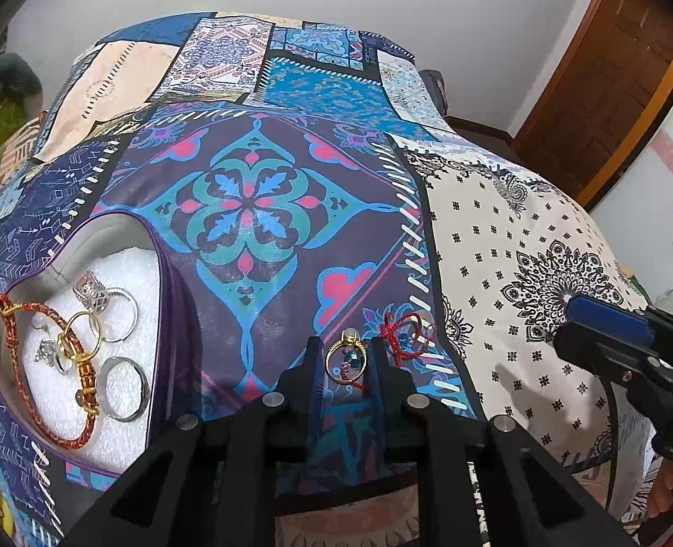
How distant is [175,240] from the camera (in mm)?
120

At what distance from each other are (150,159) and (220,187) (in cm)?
5.7

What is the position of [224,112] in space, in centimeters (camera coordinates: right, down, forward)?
(-8.3, -11.6, 17.0)

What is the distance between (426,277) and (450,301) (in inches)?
0.87

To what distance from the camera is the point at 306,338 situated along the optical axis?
0.12 meters

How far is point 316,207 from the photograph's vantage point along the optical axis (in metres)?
0.14

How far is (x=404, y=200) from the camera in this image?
0.16 m

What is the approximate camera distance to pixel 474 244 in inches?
6.88

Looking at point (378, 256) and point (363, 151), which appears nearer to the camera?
point (378, 256)

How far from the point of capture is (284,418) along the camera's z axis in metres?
0.07

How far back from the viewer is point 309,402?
7.8 centimetres

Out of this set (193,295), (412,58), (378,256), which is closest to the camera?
(193,295)

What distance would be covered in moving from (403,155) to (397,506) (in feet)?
0.70

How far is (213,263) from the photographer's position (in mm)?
122

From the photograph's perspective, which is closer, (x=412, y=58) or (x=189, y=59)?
(x=189, y=59)

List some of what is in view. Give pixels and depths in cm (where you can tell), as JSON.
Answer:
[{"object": "heart-shaped purple box", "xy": [165, 311], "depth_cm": 7.9}, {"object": "red-gold cord bracelet", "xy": [47, 385]}, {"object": "patchwork bedspread", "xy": [508, 255], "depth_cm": 18.3}, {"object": "wooden door", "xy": [623, 94]}, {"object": "red thread bracelet", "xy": [405, 335]}, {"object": "pale stone", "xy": [350, 335], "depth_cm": 12.8}]

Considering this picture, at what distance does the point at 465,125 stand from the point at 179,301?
2027 millimetres

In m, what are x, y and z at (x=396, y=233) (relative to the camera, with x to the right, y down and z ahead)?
(0.033, -0.022, 0.152)
